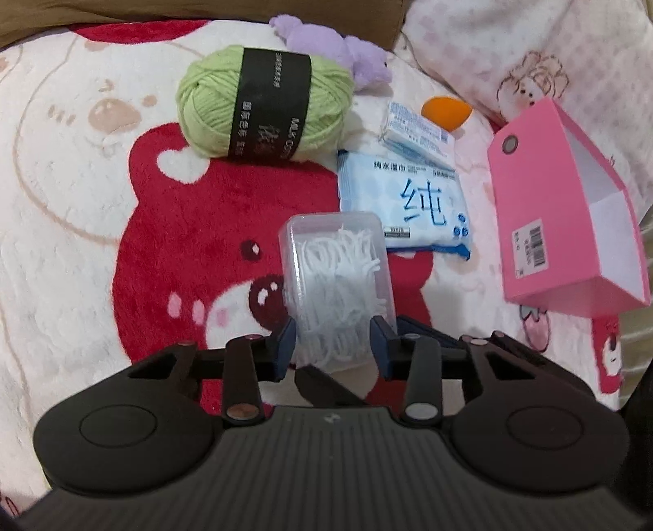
Q: Which object has the greater depth, the spot at 323,168 or the orange sponge at 445,112?
A: The orange sponge at 445,112.
Q: Which object has the greater depth, the green yarn ball at 265,102 or the small tissue pack at 416,135?
A: The small tissue pack.
Q: Which object has the greater depth, the open pink box at 567,213 or the spot at 204,362?
A: The open pink box at 567,213.
Q: Which object has the greater depth, the spot at 203,12 or the spot at 162,255?
A: The spot at 203,12.
Q: Camera distance of the blue wet-wipe pack at 408,200?
A: 23.1 cm.
Q: Could you estimate how far the spot at 531,163 is from the camera?
A: 26.2 cm.
Q: What's the length of the vector from the blue wet-wipe pack at 408,200 to the green yarn ball at 265,102?
A: 13.0 cm.
